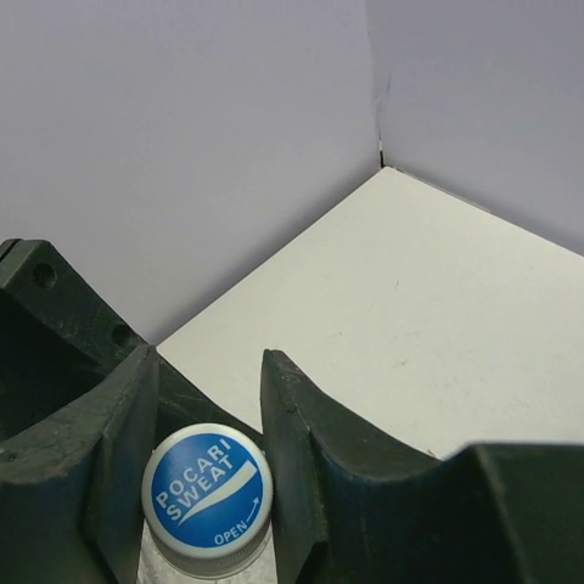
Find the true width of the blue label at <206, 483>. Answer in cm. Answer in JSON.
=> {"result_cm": 2.4}
